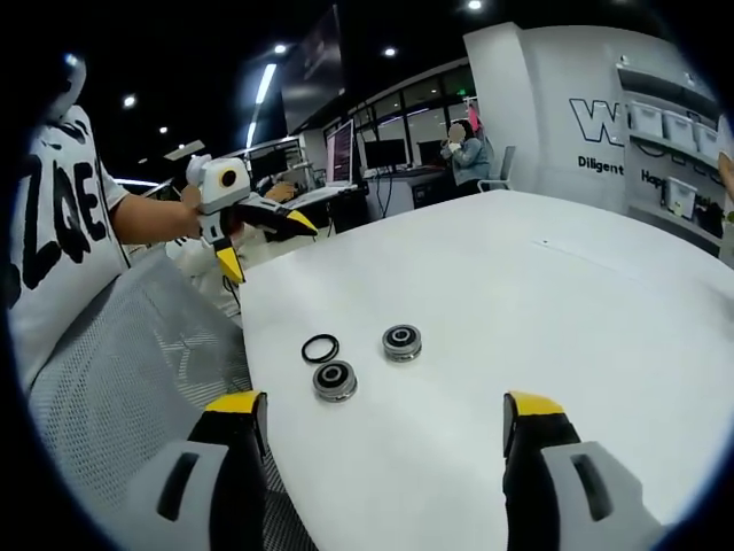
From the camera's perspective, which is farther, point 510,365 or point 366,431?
point 510,365

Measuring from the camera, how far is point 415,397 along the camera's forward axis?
0.203 metres

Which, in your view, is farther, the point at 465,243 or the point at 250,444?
the point at 465,243

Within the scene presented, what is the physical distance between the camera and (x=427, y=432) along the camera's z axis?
16.9cm

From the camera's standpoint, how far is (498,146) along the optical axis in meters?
1.930

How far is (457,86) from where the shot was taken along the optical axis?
251.9 cm

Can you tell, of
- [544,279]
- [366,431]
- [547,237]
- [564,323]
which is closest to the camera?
[366,431]

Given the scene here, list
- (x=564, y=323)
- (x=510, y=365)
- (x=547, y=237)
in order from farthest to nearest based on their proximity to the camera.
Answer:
1. (x=547, y=237)
2. (x=564, y=323)
3. (x=510, y=365)

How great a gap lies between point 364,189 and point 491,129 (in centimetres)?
199.2

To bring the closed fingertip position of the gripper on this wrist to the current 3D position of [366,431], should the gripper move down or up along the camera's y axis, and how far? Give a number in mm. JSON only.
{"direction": "down", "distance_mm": 65}

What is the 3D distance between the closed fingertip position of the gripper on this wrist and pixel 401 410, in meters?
0.087

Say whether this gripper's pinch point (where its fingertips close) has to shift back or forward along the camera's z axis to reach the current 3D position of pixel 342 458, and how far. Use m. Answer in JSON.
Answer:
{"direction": "forward", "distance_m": 0.032}

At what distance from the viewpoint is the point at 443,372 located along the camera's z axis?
8.76 inches

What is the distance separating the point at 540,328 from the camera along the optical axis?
23.8cm

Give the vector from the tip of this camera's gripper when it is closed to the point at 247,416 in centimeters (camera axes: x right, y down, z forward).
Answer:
(-7.4, 1.0, -2.3)

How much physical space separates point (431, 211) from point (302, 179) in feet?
11.850

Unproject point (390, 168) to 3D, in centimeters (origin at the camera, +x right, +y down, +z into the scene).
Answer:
(15.2, -135.5, 265.7)

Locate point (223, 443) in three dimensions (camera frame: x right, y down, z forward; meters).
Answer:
(-0.072, 0.075, 0.077)

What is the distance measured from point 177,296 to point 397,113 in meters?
4.571

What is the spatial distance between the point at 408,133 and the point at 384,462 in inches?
175.91

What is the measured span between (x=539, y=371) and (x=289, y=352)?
28.8 cm

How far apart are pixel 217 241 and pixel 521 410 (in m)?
0.329

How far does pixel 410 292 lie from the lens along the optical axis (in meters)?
0.363

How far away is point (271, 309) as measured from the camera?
1.273ft

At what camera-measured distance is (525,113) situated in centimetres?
150.9

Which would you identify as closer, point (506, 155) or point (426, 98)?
point (506, 155)

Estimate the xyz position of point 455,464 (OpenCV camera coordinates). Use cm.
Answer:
(5.9, 13.6, 13.8)
